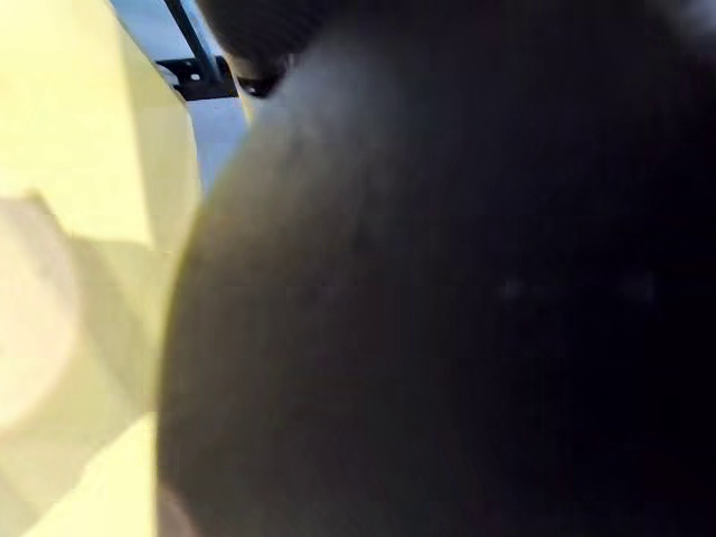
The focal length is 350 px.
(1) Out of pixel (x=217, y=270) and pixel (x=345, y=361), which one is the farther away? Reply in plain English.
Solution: Probably pixel (x=217, y=270).
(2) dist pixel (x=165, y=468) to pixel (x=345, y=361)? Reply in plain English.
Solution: Approximately 7.7 centimetres.
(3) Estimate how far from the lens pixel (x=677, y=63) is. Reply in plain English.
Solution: 3.8 centimetres from the camera.
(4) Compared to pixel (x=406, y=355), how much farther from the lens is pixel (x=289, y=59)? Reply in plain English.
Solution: It's 2.1 centimetres farther away.
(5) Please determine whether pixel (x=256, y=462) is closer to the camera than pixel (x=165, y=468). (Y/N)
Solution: Y
